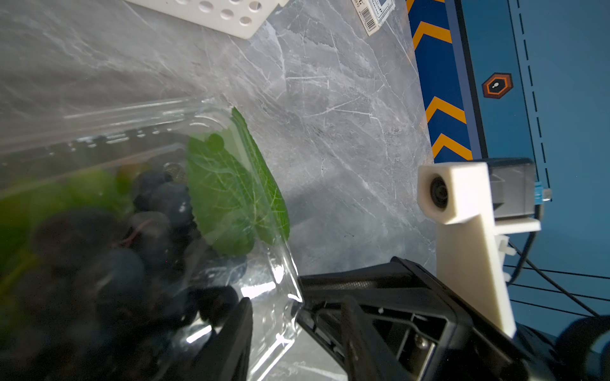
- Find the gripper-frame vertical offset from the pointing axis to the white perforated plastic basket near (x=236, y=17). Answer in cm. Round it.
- 12 cm up
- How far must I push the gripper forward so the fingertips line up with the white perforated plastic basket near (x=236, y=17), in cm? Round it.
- 13 cm
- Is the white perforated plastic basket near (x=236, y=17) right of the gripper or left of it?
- left
